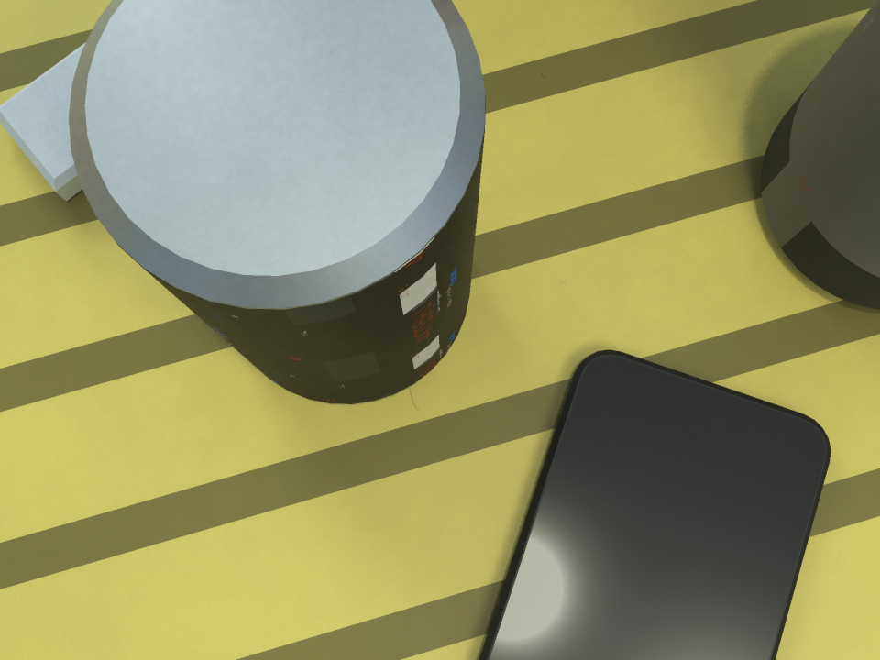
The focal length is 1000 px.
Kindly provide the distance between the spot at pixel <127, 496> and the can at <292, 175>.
14 centimetres

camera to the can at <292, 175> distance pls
15 centimetres

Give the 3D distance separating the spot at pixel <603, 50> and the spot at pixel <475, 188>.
14 centimetres

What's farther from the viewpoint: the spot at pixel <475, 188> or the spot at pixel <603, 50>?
the spot at pixel <603, 50>

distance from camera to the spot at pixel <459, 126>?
15 centimetres

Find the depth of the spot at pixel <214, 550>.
26 centimetres

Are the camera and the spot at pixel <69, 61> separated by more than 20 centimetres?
yep

